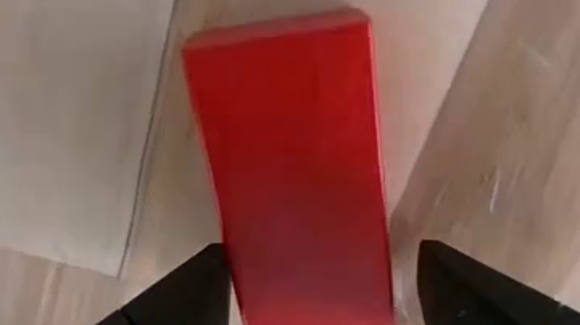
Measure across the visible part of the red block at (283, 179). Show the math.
Real size ≈ 3.0 cm
Endpoints: (215, 189), (381, 166)
Apparent size = sqrt((381 - 215)^2 + (189 - 166)^2) = 168 px
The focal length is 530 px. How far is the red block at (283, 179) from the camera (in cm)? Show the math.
Depth = focal length * real size / apparent size = 530 * 3.0 / 168 = 9.5 cm
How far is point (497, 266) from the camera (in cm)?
12.0
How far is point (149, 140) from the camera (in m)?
0.114
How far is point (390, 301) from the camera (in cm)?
10.5
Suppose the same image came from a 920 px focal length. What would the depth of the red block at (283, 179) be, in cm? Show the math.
Depth = focal length * real size / apparent size = 920 * 3.0 / 168 = 16.4 cm
